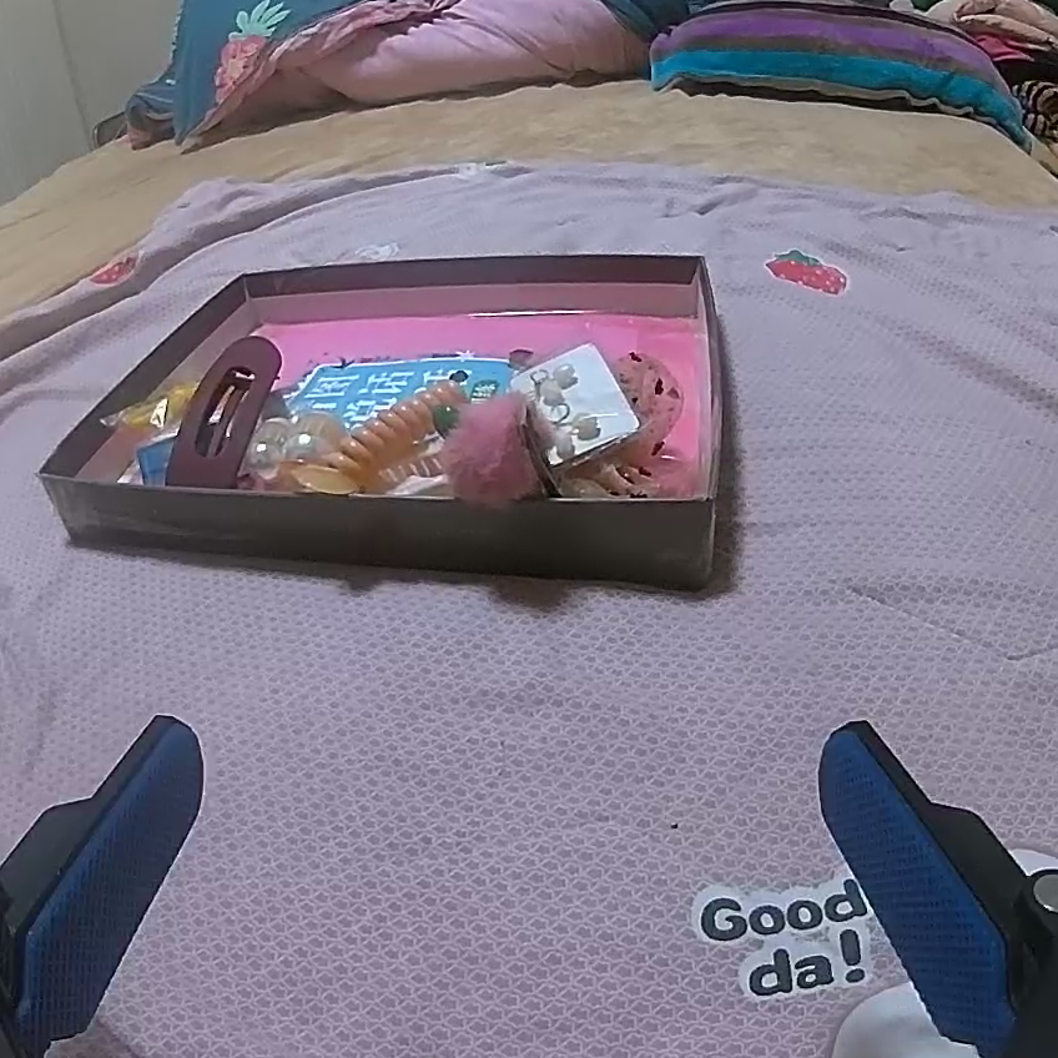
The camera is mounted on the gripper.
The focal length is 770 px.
Between the lilac strawberry-print blanket at (x=505, y=983) and the pink pom-pom at (x=485, y=459), what's the distance?
A. 14 in B. 9 in C. 6 in D. 21 in
Answer: C
how wide the pink pom-pom at (x=485, y=459) is?
A. 1 in B. 2 in
Answer: A
Tell me how far into the scene the lilac strawberry-print blanket sits, measured from the camera.
A. 7 in B. 9 in
Answer: A
